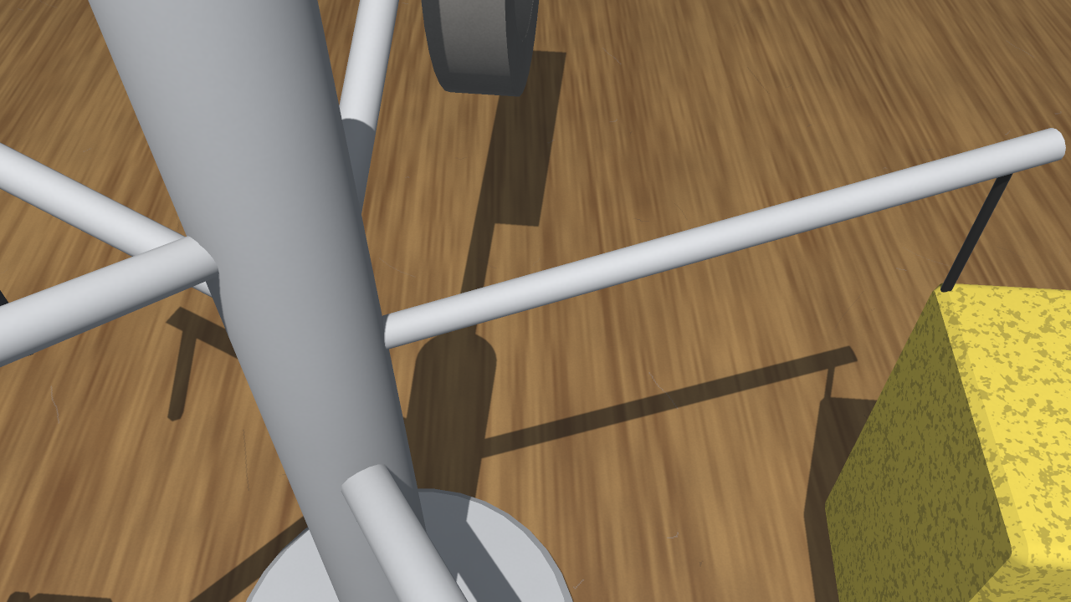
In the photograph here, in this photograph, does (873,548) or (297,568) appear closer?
(873,548)

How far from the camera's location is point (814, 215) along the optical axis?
0.17 meters

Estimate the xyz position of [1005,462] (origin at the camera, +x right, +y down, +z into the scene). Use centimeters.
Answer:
(9.2, 3.2, 17.0)

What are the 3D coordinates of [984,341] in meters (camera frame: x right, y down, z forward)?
(0.098, 0.009, 0.190)

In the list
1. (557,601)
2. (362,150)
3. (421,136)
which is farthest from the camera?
(421,136)

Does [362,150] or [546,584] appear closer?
[362,150]

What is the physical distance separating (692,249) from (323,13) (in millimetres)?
465

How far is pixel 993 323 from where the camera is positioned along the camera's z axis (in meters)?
0.19

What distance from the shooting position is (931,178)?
16.8 cm

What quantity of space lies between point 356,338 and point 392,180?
310 mm

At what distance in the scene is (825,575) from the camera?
0.31 m

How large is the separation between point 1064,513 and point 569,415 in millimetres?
209

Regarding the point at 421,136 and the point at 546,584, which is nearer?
the point at 546,584

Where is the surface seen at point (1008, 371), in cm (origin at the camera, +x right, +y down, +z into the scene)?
(10.1, 1.5, 18.4)

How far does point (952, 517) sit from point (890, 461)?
3.9 centimetres

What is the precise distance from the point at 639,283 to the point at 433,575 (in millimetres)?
261

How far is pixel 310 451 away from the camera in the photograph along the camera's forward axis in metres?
0.17

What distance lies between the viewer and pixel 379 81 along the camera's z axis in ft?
0.61

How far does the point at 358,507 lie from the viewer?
17.3 centimetres

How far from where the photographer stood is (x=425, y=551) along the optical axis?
0.16 meters

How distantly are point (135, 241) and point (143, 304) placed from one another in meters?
0.04

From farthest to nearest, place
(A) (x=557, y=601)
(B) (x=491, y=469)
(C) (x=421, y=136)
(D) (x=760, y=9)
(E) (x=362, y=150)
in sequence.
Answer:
1. (D) (x=760, y=9)
2. (C) (x=421, y=136)
3. (B) (x=491, y=469)
4. (A) (x=557, y=601)
5. (E) (x=362, y=150)

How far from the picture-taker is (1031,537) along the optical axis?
0.523 ft
